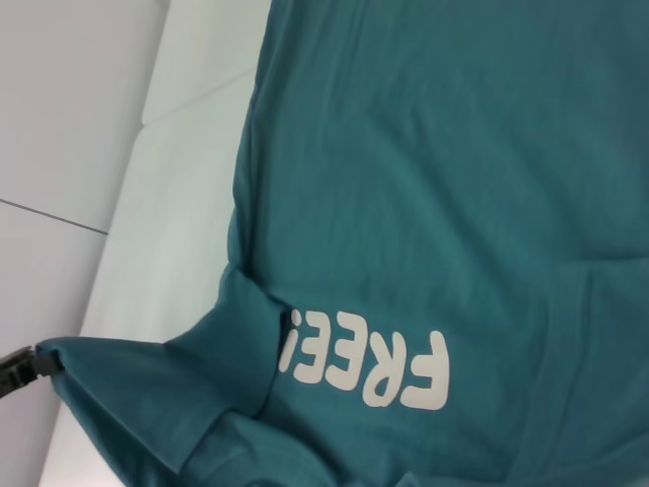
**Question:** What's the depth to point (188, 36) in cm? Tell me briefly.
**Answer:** That's 92.7 cm.

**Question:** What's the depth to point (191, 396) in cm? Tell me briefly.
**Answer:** That's 44.5 cm.

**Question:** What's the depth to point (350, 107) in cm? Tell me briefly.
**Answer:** That's 52.2 cm.

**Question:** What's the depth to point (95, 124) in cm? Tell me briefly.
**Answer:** That's 97.9 cm.

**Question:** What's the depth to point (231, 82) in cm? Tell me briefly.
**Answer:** That's 75.6 cm.

